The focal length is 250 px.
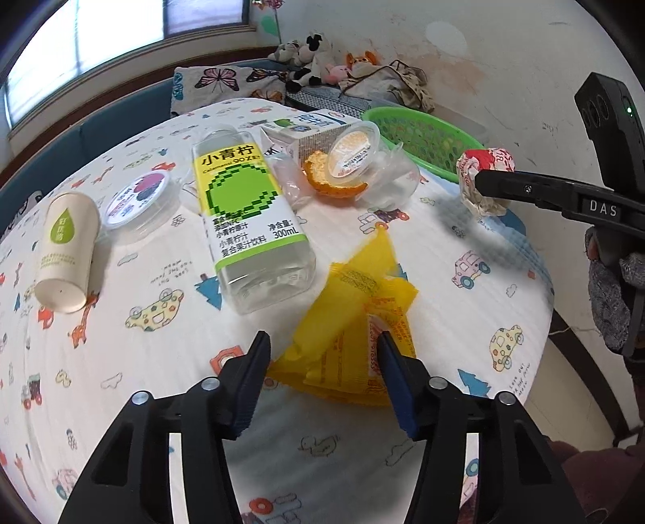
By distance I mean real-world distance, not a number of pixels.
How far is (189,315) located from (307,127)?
212mm

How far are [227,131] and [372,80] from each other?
104.4 centimetres

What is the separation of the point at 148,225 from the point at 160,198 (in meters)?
0.027

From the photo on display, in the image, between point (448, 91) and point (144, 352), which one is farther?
point (448, 91)

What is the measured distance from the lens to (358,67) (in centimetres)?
85.3

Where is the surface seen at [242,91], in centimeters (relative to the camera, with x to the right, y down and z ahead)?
(-37.4, -86.9, 89.8)

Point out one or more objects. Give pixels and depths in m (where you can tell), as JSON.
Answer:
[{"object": "yellow wrapper", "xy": [355, 306], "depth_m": 0.120}, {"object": "clear juice bottle", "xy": [246, 214]}, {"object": "lidded tub", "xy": [137, 194], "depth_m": 0.185}, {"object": "paper cup", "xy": [67, 250]}]

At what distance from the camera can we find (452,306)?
0.161 metres

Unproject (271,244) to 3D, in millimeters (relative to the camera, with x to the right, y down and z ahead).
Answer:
(-25, -15, 123)

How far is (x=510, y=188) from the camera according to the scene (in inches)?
4.57

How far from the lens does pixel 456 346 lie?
0.143 meters

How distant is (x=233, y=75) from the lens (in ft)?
2.756

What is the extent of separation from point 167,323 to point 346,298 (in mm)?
116

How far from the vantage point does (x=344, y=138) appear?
216 millimetres

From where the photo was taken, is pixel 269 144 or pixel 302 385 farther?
pixel 269 144

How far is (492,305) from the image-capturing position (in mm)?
163

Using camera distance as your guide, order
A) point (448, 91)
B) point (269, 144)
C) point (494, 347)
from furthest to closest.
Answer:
point (448, 91) → point (269, 144) → point (494, 347)

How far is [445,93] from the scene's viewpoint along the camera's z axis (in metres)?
0.737
